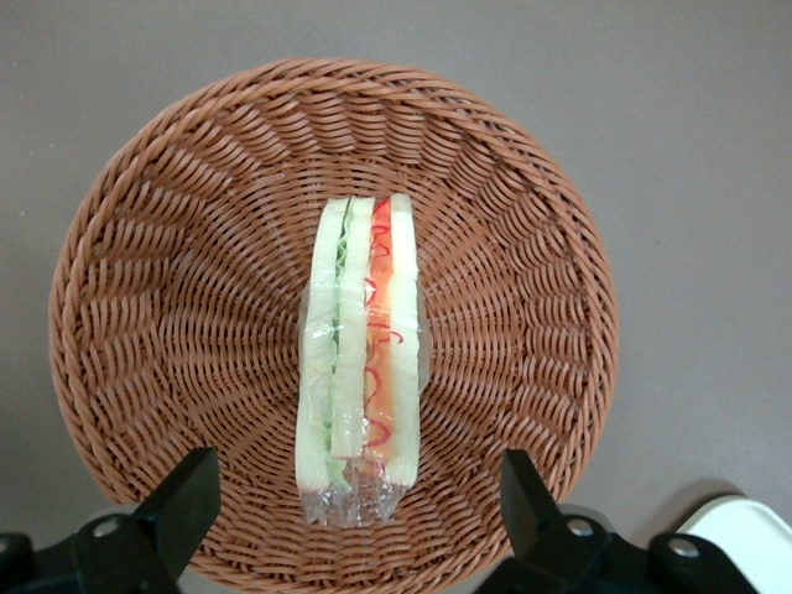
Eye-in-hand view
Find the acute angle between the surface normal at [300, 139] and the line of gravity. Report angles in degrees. 64
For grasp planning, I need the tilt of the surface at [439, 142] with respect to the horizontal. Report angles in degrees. 65
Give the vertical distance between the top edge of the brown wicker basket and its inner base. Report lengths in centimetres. 5
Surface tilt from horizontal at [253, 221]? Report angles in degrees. 1
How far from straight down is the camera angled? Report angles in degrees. 9
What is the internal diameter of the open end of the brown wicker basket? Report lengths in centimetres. 27
